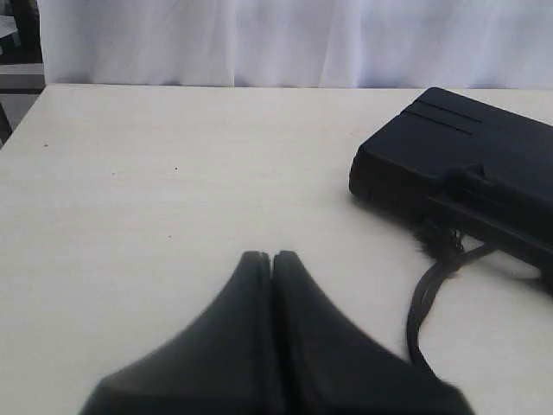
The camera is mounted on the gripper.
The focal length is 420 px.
**Question:** How far from the camera would you say the case at 467,173 is? Report lengths in inches. Roughly is fine.
**Answer:** 14

**Question:** What's the straight distance from the point at 192,30 over to the case at 467,173? Report lengths in inches. Roughly is fine.
**Answer:** 16

**Question:** Quick one: how much further out is the point at 516,262 than the point at 27,309? Report lengths in inches. Roughly is fine.
**Answer:** 3

**Question:** Depth of the point at 89,290 from the viewer? Report lengths in inches. Roughly is fine.
**Answer:** 13

**Question:** How far is the point at 13,297 from where the picture was taken? Report lengths in inches. Roughly is fine.
**Answer:** 12

**Question:** Seen from the camera, which is farther off, the point at 192,30 or the point at 60,397?
**Answer:** point at 192,30

**Question:** For the log: distance between the point at 13,297 and the point at 97,287? Report lengths in inches. Roughly is fine.
**Answer:** 2

**Question:** How far is the point at 97,287 from where the picture was taken? Report lengths in inches. Roughly is fine.
**Answer:** 13

